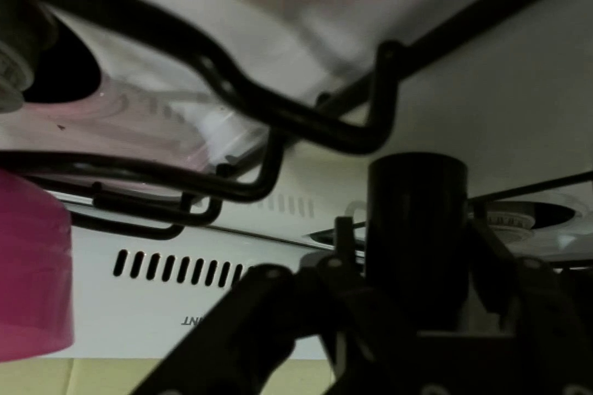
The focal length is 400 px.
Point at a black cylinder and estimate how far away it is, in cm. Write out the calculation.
Pixel: (415, 266)
Endpoints: (366, 241), (459, 241)
Apparent size = 459 - 366 = 93 px
Real size ≈ 3.5 cm
Distance = focal length × real size / apparent size = 400 × 3.5 / 93 = 15.1 cm
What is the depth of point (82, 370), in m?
0.316
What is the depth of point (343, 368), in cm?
10.3
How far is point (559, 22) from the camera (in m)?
0.082
